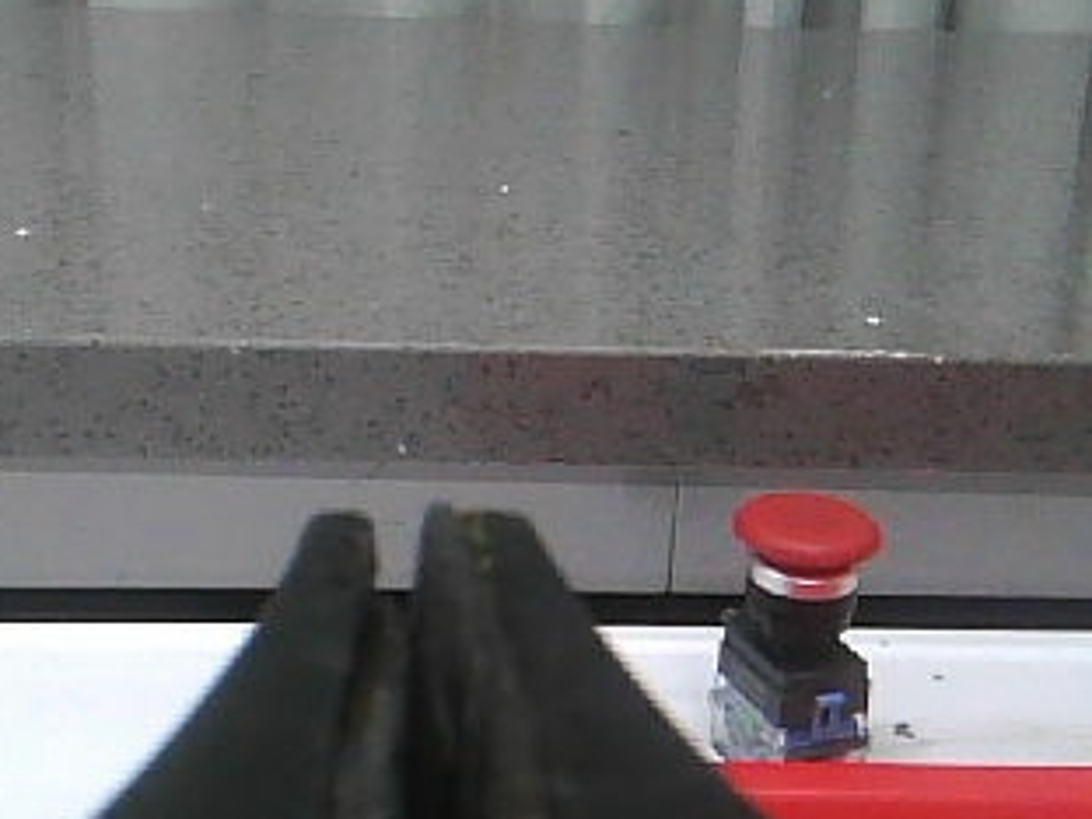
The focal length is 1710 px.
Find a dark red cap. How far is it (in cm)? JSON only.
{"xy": [799, 533], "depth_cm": 45.8}
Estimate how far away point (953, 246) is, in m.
0.66
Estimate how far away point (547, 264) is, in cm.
61.6
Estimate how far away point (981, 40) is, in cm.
112.3
